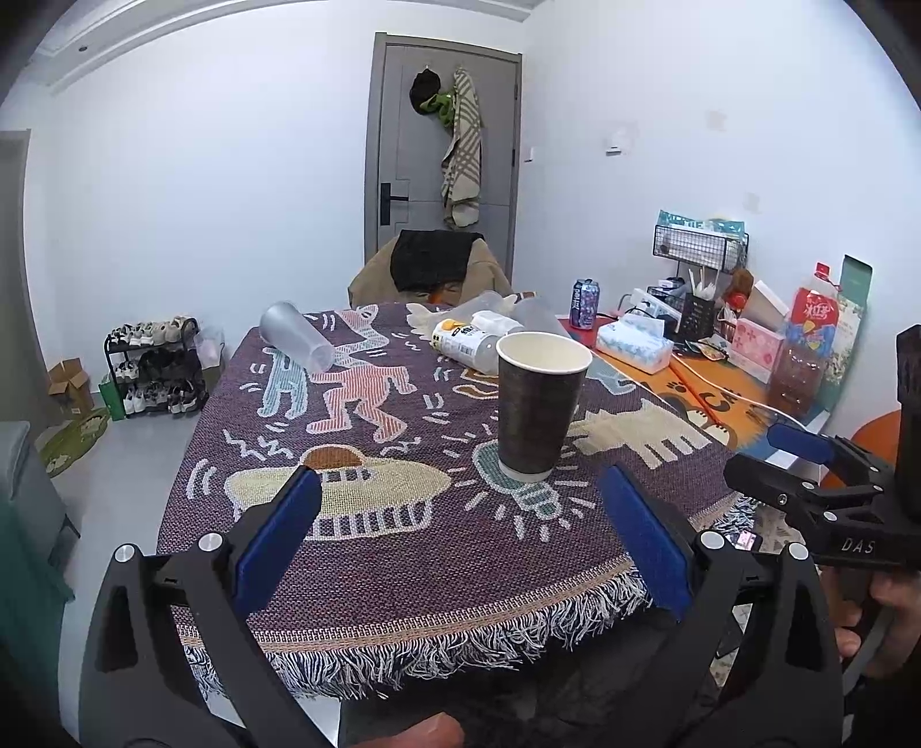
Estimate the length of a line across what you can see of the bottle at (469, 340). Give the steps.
Actual span ≈ 6.1 cm
Edge pixels: (461, 363), (475, 327)
Apparent span = sqrt((475 - 461)^2 + (363 - 327)^2) = 39 px
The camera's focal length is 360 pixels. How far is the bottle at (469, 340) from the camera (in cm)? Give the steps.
Distance = focal length * actual span / apparent span = 360 * 6.1 / 39 = 56.3 cm
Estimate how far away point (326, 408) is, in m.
0.453
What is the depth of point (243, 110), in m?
1.236
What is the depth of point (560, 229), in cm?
164.0
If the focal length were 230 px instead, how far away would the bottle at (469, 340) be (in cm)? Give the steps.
Distance = focal length * actual span / apparent span = 230 * 6.1 / 39 = 36.0 cm
